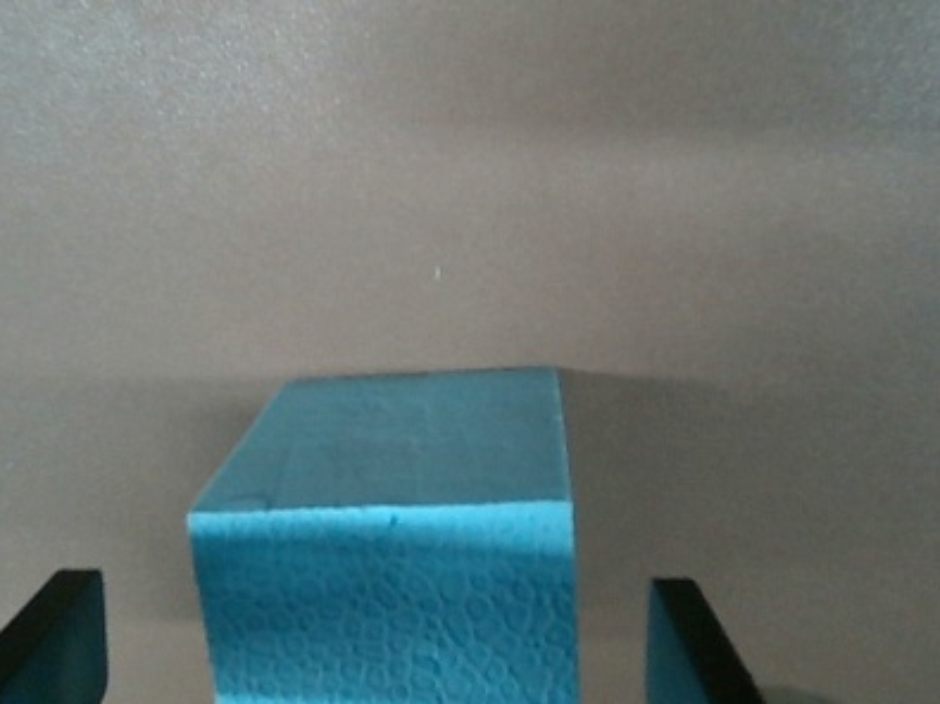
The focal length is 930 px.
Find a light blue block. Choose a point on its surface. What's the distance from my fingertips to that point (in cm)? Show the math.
Where the fingertips would meet: pixel (377, 625), depth ≈ 16.4 cm
Light blue block: pixel (396, 645), depth ≈ 14.4 cm
Forward = object depth - fingertip depth = 14.4 - 16.4 = -2.0 cm
Right of the fingertips ≈ 0.4 cm
Down from the fingertips ≈ -0.5 cm
Distance = sqrt(forward^2 + right^2 + down^2) = sqrt((-2.0)^2 + 0.4^2 + (-0.5)^2) = 2.1 cm
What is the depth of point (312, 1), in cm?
18.1
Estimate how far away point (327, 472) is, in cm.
15.4
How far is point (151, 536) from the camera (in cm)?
21.3
